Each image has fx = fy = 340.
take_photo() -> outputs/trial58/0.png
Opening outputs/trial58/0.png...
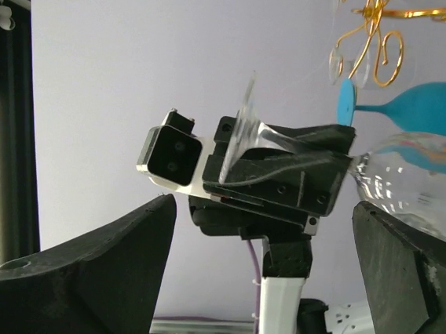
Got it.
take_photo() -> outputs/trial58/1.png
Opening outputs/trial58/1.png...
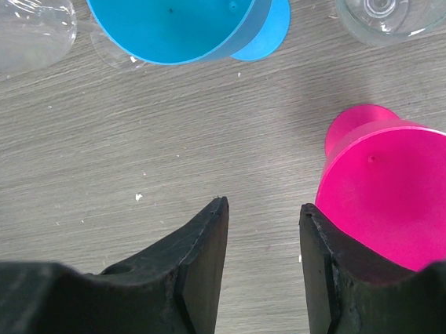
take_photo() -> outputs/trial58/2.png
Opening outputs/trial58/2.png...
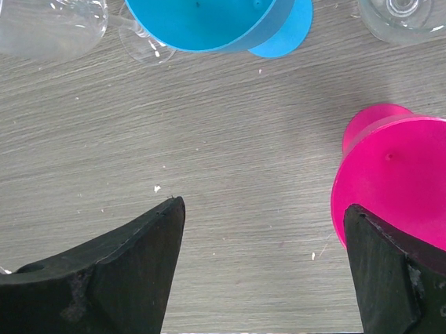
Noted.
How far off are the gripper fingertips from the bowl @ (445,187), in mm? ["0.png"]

Roughly 115 mm.

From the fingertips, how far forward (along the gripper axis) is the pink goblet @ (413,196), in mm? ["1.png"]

Roughly 14 mm.

